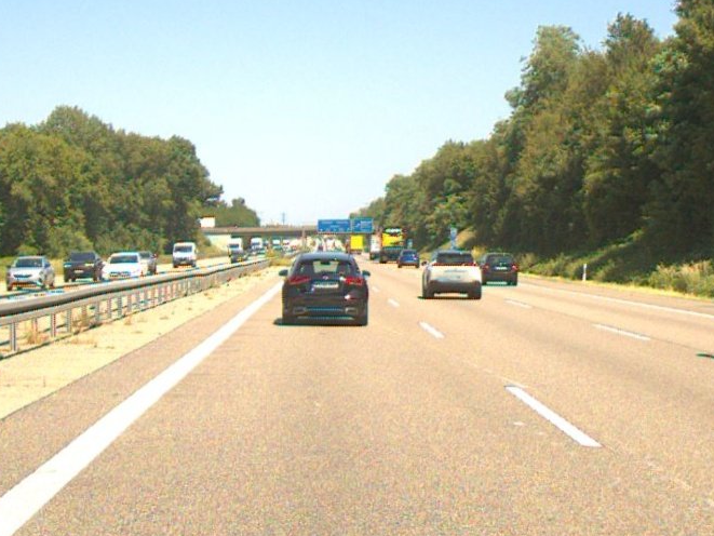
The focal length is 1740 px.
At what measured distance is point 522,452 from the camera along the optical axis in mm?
12910

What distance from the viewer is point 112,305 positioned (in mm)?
37939

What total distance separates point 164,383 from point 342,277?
1475 cm

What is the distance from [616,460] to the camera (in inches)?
489

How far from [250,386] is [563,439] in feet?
17.4

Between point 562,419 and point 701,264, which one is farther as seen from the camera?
point 701,264

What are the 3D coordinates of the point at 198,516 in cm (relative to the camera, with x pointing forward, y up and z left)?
(984, -133, 89)

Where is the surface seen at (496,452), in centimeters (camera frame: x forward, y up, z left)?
(1294, -130, -104)

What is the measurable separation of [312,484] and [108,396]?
6.74m

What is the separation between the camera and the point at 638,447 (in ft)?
43.8

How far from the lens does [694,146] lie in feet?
258

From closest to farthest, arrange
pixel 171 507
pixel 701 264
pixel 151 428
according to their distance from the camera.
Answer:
pixel 171 507
pixel 151 428
pixel 701 264

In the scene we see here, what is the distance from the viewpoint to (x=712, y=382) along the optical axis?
64.6ft

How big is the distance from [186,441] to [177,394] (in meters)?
4.15

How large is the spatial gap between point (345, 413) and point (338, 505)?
562 cm

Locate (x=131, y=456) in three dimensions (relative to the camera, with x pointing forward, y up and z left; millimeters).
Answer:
(12557, -1288, 1625)

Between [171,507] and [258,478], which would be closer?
[171,507]

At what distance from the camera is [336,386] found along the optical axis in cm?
1870

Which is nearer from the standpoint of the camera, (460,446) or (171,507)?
(171,507)

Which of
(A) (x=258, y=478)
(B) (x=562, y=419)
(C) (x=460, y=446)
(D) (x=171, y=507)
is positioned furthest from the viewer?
(B) (x=562, y=419)

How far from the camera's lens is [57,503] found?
10.1 metres

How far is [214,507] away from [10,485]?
4.96 feet

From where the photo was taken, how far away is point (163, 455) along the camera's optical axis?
12.5m
